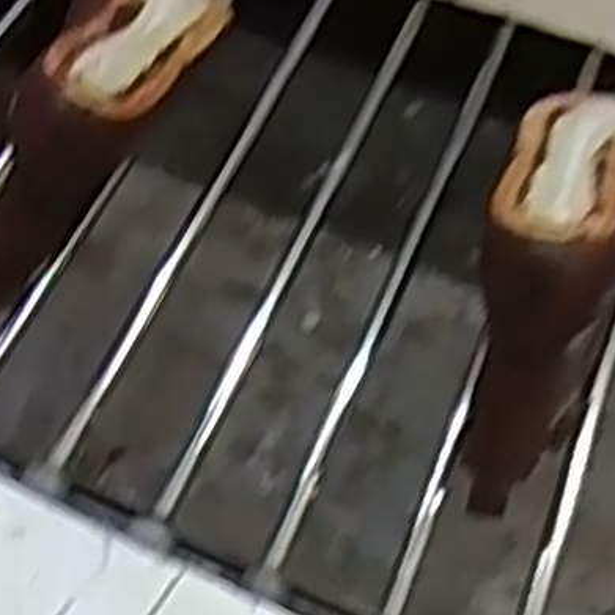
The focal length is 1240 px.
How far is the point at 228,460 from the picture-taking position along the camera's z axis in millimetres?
805

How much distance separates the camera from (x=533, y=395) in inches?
23.31

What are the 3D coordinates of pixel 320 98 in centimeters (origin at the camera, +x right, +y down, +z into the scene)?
(0.8, -15.3, 92.0)

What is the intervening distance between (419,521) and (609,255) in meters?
0.154

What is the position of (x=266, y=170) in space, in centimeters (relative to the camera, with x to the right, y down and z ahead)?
(-3.1, -10.1, 92.8)

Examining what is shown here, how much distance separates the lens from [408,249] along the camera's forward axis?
0.714 m

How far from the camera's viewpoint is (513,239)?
56.5cm

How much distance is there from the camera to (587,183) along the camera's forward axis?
624 millimetres

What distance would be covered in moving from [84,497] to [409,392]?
0.320 meters

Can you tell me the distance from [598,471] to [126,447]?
12.11 inches

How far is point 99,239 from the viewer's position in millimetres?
904

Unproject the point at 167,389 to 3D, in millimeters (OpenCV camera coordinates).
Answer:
(-92, 54, 813)

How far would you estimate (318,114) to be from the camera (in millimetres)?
925

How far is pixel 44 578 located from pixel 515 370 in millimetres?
232

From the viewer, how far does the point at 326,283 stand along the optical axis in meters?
0.911

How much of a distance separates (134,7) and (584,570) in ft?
1.429

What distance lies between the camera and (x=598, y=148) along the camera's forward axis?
0.659 metres
